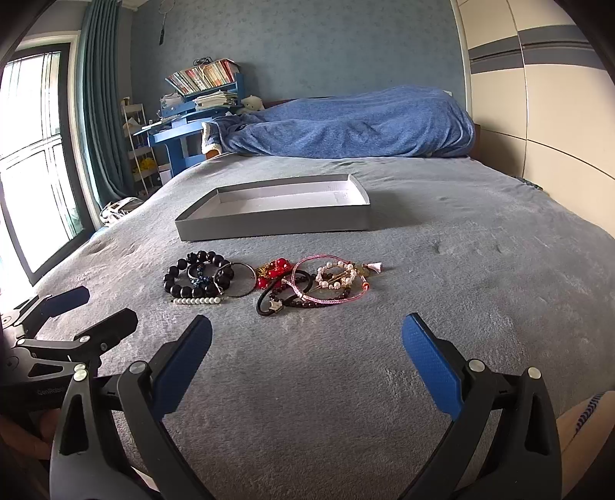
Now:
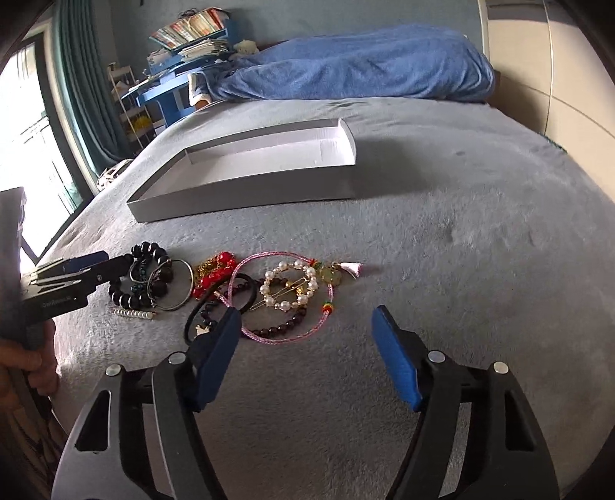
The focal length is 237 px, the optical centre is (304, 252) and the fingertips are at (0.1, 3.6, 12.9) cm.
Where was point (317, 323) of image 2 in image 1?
[360, 294]
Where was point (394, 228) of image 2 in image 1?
[399, 246]
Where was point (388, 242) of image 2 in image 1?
[395, 254]
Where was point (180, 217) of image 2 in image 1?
[223, 239]
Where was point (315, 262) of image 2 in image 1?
[351, 263]
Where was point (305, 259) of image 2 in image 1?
[344, 261]
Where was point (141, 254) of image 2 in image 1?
[196, 260]
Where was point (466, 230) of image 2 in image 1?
[449, 246]
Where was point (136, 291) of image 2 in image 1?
[200, 284]
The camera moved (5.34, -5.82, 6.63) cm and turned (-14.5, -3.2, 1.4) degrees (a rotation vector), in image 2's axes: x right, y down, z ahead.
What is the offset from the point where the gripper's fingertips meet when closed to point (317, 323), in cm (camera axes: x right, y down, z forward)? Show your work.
Same point in image 1: (360, 294)
Lens distortion: small
Corrected for the turn = (360, 294) rotated by (14.5, 3.2, -1.4) degrees = (374, 232)
Shift in y = 232 - 323 = -91 px
Pixels from centre = 232 - 252 = -20 px
Depth = (focal length × move down - pixels from centre × move ahead) / shift = (237 × (-5.82) - (-20) × 6.63) / (-91) = (-1379.34 - (-132.6)) / (-91) = -1246.74 / (-91) = 13.7 cm
Right of the camera = (x - centre x) × depth / focal length = (317 - 304) × 13.7 / 237 = 0.8 cm
Down from the camera = (y - centre y) × depth / focal length = (323 - 252) × 13.7 / 237 = 4.1 cm
Offset = (right, down, depth) - fingertips = (0.8, 4.1, 13.7) - (0.1, 3.6, 12.9) = (0.7, 0.5, 0.8) cm
Is that point where the fingertips would close? maybe
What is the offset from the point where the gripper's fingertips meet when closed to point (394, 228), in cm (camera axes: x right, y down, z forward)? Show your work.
Same point in image 1: (399, 246)
Lens distortion: small
Corrected for the turn = (399, 246) rotated by (14.5, 3.2, -1.4) degrees = (418, 181)
Shift in y = 181 - 228 = -47 px
Pixels from centre = 181 - 252 = -71 px
Depth = (focal length × move down - pixels from centre × move ahead) / shift = (237 × (-5.82) - (-71) × 6.63) / (-47) = (-1379.34 - (-470.73)) / (-47) = -908.61 / (-47) = 19.3 cm
Right of the camera ≈ 7.8 cm
Down from the camera ≈ -2.1 cm
Offset = (right, down, depth) - fingertips = (7.8, -2.1, 19.3) - (0.1, 3.6, 12.9) = (7.7, -5.7, 6.4) cm
Is that point where the fingertips would close? no
